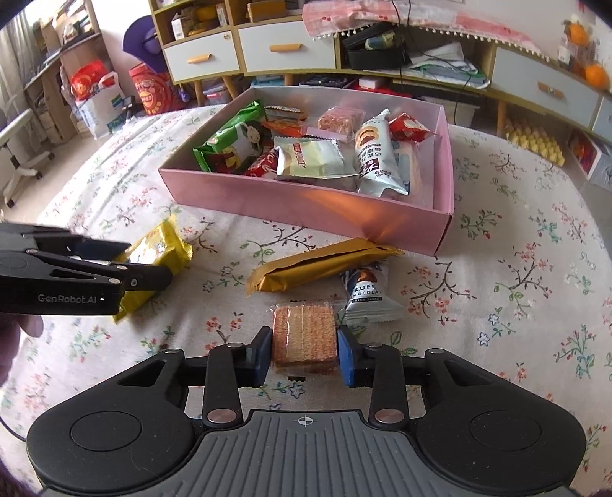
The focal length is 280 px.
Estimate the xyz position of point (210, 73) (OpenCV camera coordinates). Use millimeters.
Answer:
(-406, -807, 965)

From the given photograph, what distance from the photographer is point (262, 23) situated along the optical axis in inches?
29.27

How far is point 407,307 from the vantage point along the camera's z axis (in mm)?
182

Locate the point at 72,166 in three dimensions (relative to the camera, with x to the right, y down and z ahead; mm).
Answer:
(-1415, -589, 1222)

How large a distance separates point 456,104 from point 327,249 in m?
0.979

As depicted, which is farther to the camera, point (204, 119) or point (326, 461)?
point (204, 119)

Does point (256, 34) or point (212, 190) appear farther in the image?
point (256, 34)

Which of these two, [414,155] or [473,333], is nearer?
[473,333]

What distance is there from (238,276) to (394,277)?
114mm

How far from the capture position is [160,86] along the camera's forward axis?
1.102 metres

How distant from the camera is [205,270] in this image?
0.214 m

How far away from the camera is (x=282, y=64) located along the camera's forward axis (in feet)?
2.876

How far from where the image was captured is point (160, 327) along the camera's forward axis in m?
0.187

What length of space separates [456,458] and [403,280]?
0.162 metres

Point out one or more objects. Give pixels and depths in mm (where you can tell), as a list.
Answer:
- office chair (16, 155)
- white chocolate packet (367, 298): 168 mm
- clear-wrapped orange wafer pack (304, 337)
- gold packet (318, 264): 181 mm

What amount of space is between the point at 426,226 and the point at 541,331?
12.2 cm

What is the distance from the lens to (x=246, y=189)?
21.5cm

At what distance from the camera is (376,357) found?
0.086m
